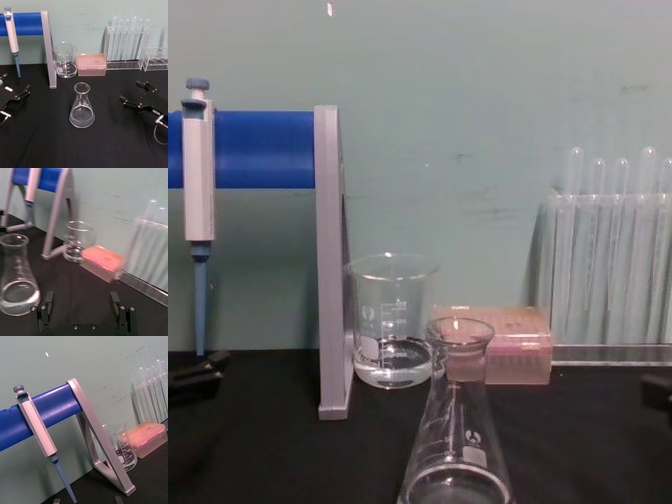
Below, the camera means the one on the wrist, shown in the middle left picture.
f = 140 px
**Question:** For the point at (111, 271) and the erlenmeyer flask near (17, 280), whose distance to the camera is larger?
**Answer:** In terms of distance to the camera, between the point at (111, 271) and the erlenmeyer flask near (17, 280) the larger belongs to the point at (111, 271).

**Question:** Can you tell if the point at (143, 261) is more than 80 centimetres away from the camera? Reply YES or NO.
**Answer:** NO

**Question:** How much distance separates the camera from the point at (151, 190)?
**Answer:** Along the camera's viewing axis, the point at (151, 190) is 35.4 centimetres out.

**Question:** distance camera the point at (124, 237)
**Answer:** The point at (124, 237) has a depth from the camera of 43.4 centimetres.

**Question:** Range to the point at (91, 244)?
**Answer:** In camera coordinates, the point at (91, 244) has a depth of 51.5 centimetres.

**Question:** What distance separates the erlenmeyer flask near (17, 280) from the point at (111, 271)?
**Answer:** A straight line from the erlenmeyer flask near (17, 280) to the point at (111, 271) would be 23.9 centimetres long.

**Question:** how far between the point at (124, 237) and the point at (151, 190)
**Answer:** The distance separating the point at (124, 237) and the point at (151, 190) is roughly 14.2 centimetres.

